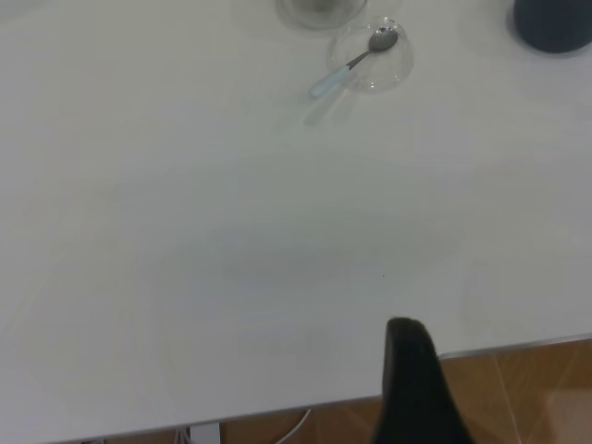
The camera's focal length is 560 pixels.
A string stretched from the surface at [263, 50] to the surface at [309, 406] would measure 36.6 cm.
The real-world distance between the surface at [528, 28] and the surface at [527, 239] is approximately 22.7 cm.
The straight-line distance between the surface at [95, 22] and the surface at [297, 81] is 23.5 cm.
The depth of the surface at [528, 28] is 57.8 cm.
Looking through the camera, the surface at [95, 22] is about 62.3 cm away.
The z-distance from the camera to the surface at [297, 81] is 58.3 cm.
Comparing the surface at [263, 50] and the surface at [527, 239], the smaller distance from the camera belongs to the surface at [527, 239].
